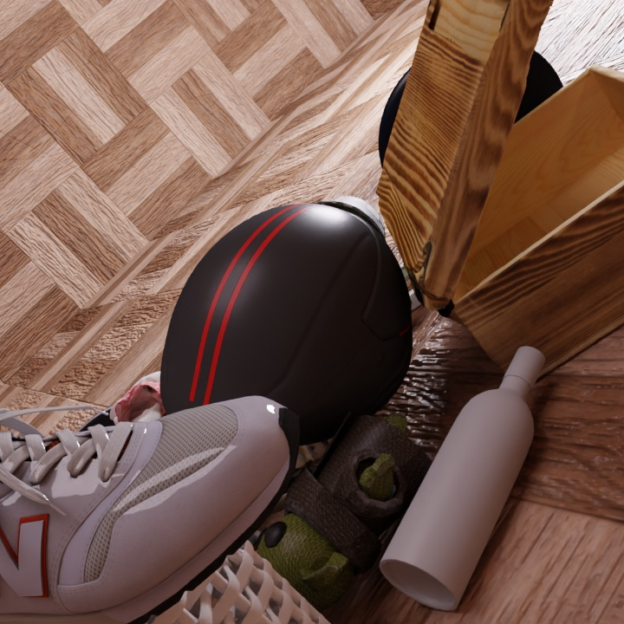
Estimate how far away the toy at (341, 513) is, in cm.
56.2
